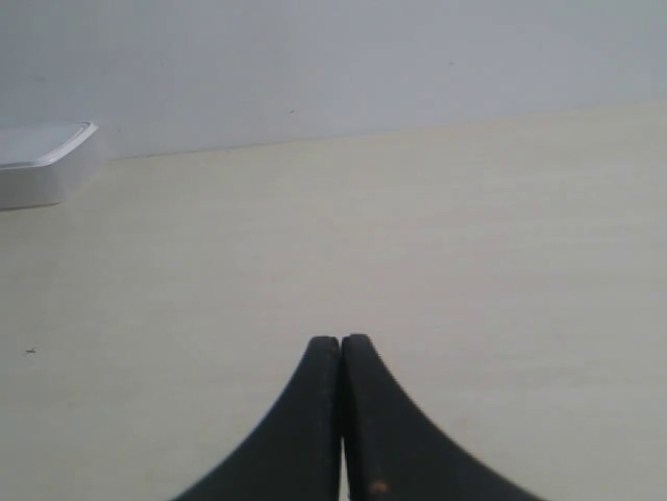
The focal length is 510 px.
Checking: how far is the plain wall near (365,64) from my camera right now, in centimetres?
66.6 cm.
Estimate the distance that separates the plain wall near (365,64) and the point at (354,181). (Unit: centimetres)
17.2 cm.
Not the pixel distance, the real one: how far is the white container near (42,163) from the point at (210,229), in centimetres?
24.8 cm.
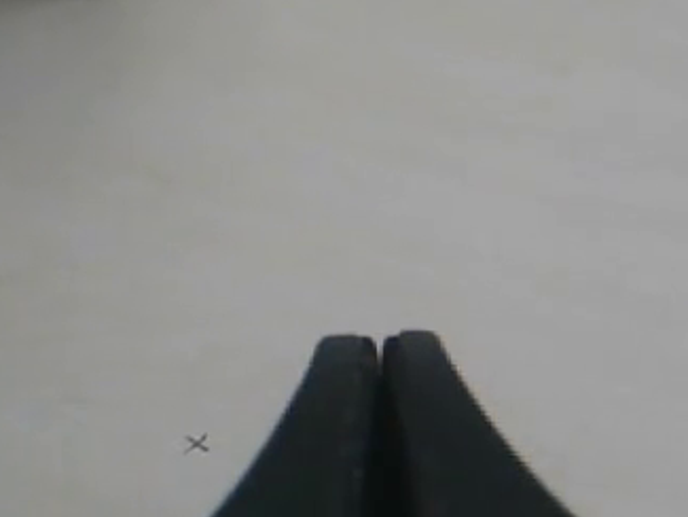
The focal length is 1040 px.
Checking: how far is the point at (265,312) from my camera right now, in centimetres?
44.0 cm.
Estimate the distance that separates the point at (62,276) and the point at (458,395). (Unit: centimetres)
38.5 cm.
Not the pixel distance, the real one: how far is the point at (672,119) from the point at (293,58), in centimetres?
19.3 cm.
